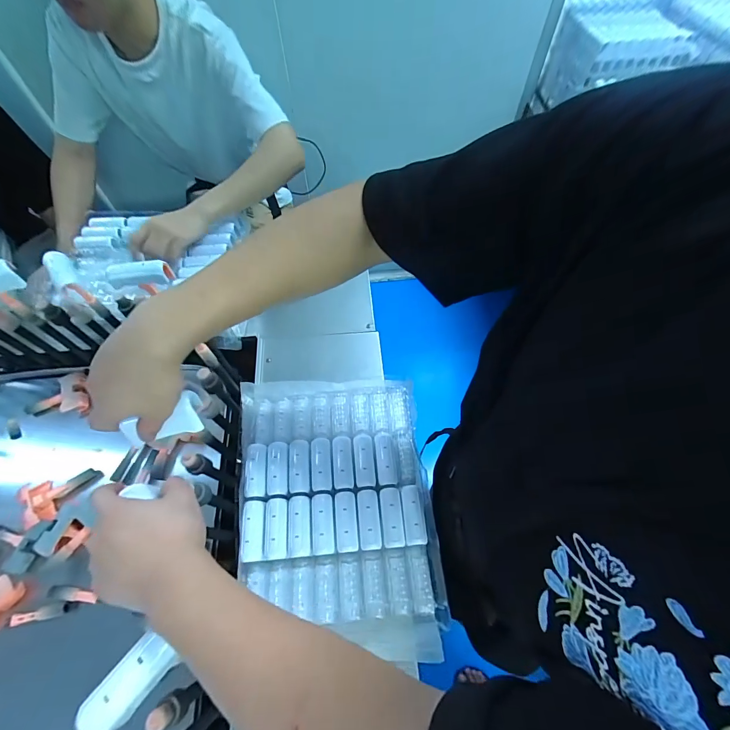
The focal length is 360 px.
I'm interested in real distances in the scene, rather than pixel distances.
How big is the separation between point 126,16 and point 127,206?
91.0cm

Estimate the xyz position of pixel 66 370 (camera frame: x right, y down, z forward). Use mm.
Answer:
(-584, 10, 696)

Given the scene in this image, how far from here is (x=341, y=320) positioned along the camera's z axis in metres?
0.726

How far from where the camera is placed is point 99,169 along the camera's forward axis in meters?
1.255

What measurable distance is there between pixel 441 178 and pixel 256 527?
47.1 cm

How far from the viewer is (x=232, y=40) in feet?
2.386

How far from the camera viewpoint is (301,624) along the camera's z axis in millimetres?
253

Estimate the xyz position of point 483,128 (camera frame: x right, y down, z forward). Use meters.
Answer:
(0.639, -1.282, 1.926)

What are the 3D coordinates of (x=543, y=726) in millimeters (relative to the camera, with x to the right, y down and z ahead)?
(85, 173, 170)

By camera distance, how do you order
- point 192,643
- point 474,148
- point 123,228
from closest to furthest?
point 192,643 → point 474,148 → point 123,228

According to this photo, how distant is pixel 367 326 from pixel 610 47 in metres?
1.049

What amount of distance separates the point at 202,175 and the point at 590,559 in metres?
1.232

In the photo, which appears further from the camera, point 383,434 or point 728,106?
point 383,434

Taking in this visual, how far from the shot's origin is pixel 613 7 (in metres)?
1.099

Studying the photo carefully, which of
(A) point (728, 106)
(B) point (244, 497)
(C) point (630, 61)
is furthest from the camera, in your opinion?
(C) point (630, 61)

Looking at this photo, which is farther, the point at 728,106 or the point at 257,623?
the point at 257,623

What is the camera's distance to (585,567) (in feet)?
0.683

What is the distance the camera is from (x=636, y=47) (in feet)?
3.219

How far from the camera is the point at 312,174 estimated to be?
4.257 ft

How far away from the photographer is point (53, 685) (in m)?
0.555

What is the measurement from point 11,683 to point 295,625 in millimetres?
650

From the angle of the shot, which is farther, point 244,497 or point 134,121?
point 134,121

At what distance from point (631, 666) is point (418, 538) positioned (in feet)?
1.066
